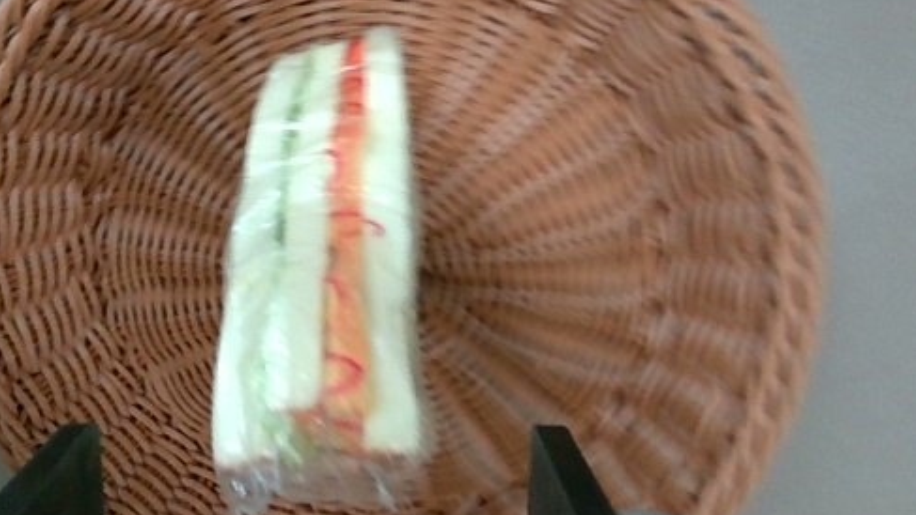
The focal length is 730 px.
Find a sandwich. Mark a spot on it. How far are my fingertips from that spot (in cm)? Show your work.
Where the fingertips would meet: pixel (321, 436), depth: about 16.3 cm
Sandwich: pixel (324, 279), depth: about 18.7 cm
Forward = object depth - fingertip depth = 18.7 - 16.3 = 2.4 cm
Right of the fingertips: about -0.1 cm
Down from the fingertips: about -3.3 cm
Total distance = sqrt(forward^2 + right^2 + down^2) = sqrt(2.4^2 + (-0.1)^2 + (-3.3)^2) = 4.1 cm
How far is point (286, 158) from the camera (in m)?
0.218
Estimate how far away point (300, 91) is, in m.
0.239
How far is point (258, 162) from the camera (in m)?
0.223
